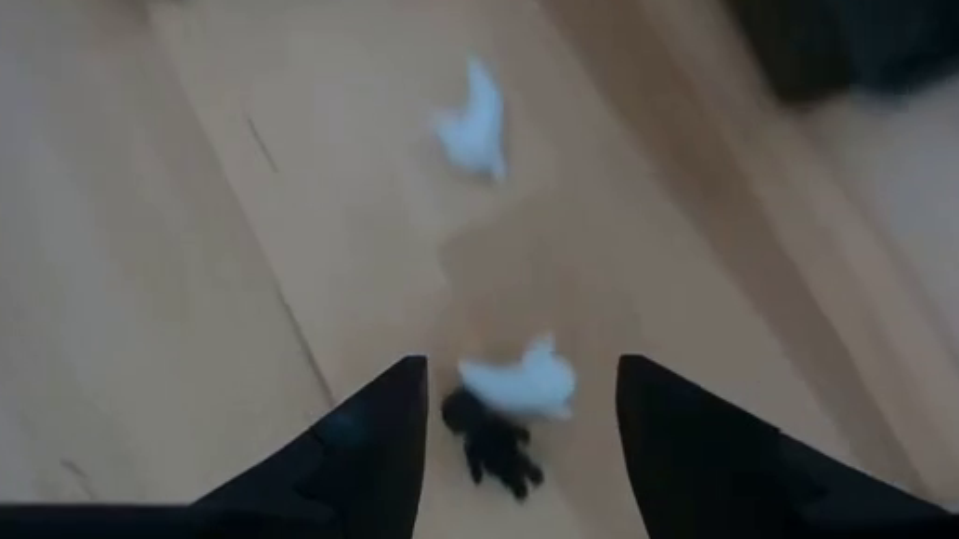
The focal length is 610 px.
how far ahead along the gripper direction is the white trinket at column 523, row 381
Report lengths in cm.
5.0

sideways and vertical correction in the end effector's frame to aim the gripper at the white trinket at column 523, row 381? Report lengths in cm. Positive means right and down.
(0.4, 3.1)

